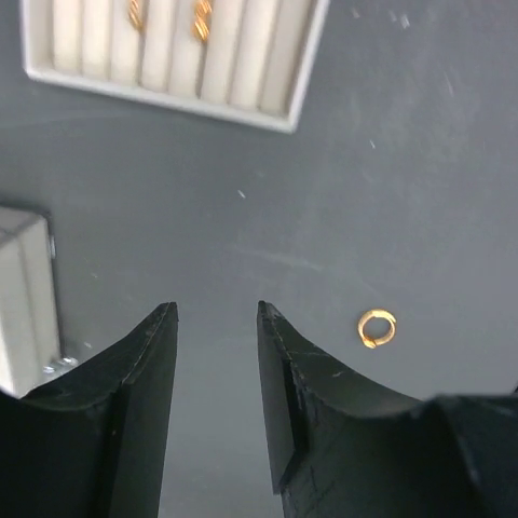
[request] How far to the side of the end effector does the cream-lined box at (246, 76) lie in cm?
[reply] right by 1.4cm
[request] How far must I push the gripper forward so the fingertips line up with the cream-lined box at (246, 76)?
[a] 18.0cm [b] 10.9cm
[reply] b
